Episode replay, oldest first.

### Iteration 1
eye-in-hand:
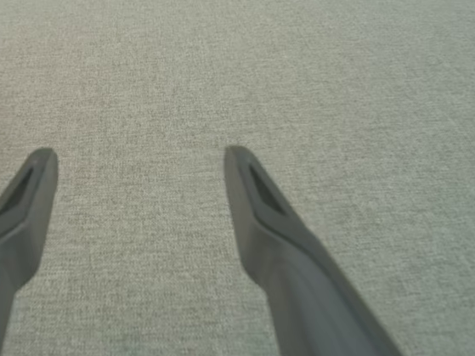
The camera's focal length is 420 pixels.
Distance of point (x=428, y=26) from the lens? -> 0.315 m
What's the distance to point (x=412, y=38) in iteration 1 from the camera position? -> 0.301 m
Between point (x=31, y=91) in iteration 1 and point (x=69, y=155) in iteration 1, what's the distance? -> 0.063 m

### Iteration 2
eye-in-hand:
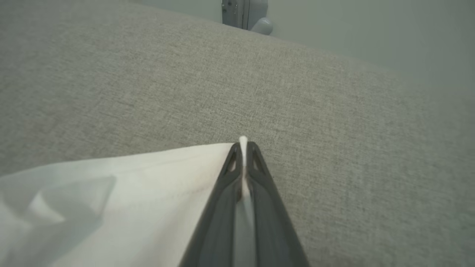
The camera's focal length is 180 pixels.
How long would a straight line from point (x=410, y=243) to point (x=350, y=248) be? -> 0.028 m
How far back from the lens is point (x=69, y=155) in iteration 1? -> 0.198 m
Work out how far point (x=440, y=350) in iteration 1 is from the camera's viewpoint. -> 0.168 m
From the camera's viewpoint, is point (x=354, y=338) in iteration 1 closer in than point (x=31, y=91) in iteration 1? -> Yes
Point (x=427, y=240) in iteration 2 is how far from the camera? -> 0.075 m
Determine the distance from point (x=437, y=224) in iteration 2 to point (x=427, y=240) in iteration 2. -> 0.010 m
